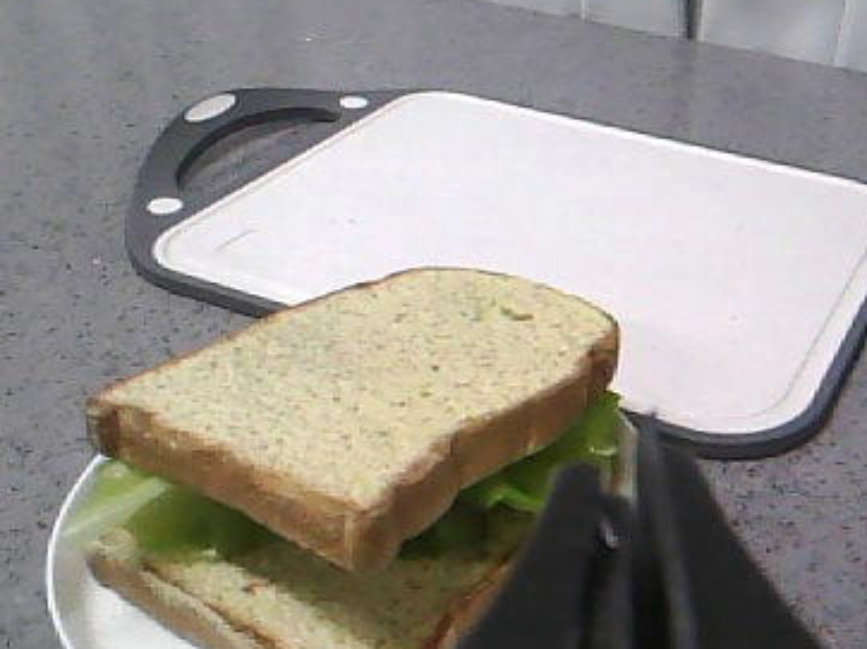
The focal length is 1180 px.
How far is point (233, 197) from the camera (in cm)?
57.5
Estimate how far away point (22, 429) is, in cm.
42.6
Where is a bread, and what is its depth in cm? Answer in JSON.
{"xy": [338, 420], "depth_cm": 32.9}
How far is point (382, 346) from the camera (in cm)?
37.2
